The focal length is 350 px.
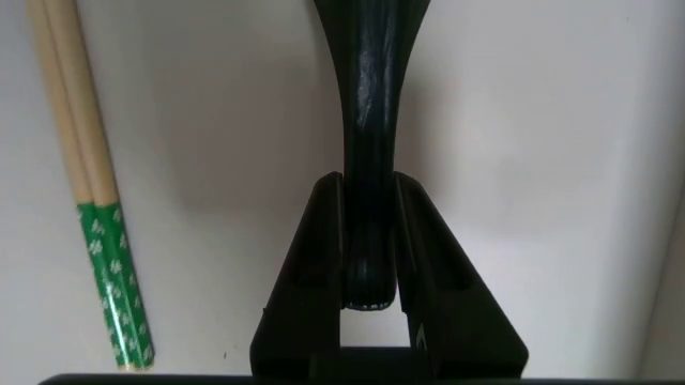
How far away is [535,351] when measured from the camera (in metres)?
0.183

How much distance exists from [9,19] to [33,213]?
67 millimetres

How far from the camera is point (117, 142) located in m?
0.128

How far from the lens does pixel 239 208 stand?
143 mm

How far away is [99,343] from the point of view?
5.91 inches

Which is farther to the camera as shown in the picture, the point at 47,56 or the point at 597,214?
the point at 597,214

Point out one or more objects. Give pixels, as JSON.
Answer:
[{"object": "black utensil", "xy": [369, 86]}]

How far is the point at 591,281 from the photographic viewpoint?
6.77 inches

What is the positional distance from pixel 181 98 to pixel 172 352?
112mm

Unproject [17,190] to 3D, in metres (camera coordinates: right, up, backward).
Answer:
(-0.119, 0.001, -0.126)

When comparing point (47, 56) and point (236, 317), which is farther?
point (236, 317)

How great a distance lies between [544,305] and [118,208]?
199mm

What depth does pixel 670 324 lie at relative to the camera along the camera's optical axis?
0.526ft

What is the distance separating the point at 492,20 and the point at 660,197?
115mm

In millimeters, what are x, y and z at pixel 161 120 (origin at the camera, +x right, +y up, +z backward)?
(-67, 28, -129)

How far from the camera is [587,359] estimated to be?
0.188 m

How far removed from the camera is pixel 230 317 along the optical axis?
0.155m
